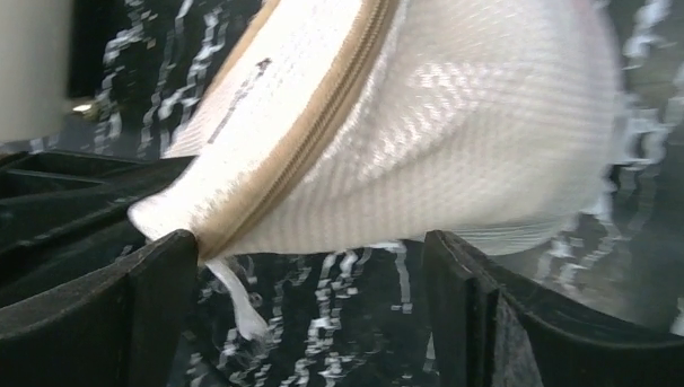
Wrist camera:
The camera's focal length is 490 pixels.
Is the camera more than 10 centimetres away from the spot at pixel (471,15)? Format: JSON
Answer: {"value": true}
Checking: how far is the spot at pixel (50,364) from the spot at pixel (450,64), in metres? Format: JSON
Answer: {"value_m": 0.124}
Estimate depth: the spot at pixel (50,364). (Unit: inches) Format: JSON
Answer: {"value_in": 2.8}
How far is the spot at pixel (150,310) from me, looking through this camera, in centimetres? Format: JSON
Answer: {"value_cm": 11.2}
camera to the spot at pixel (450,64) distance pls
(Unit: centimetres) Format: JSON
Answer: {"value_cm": 14.6}
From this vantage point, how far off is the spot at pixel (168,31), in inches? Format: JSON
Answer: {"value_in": 17.1}
